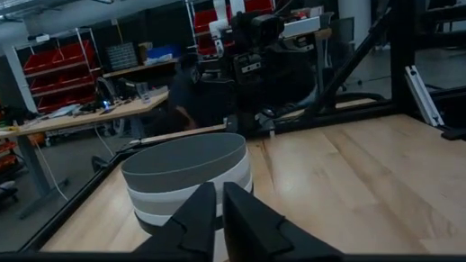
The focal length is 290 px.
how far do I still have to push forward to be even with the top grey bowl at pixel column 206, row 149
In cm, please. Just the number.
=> 29.2
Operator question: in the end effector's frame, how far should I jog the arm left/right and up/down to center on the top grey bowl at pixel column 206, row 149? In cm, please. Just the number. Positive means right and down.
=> 0.1, 8.9
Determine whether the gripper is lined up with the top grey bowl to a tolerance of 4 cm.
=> nope
